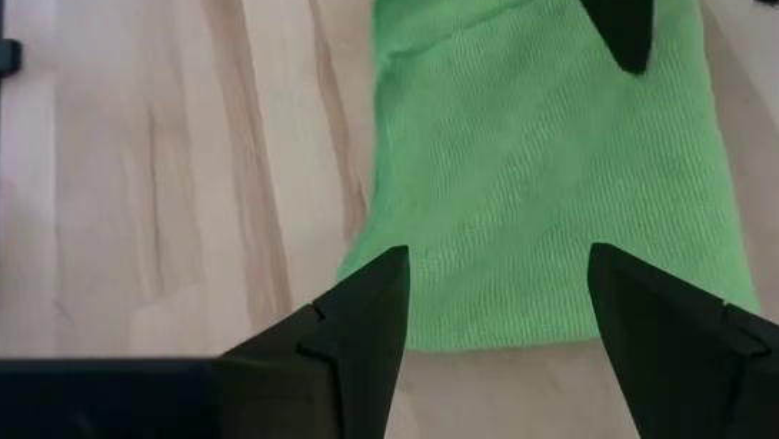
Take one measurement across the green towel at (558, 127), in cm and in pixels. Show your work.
Real span ≈ 15.4 cm
Endpoints: (377, 150), (713, 108)
Span in pixels = √((713 − 377)² + (150 − 108)²) = 339 px
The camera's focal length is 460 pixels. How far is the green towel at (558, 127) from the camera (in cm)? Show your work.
Depth = focal length × real span ÷ span in pixels = 460 × 15.4 ÷ 339 = 20.9 cm
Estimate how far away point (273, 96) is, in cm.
25.9
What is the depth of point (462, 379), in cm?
19.9
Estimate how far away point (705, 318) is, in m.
0.069
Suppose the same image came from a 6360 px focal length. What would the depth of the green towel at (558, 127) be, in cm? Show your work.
Depth = focal length × real span ÷ span in pixels = 6360 × 15.4 ÷ 339 = 288.9 cm
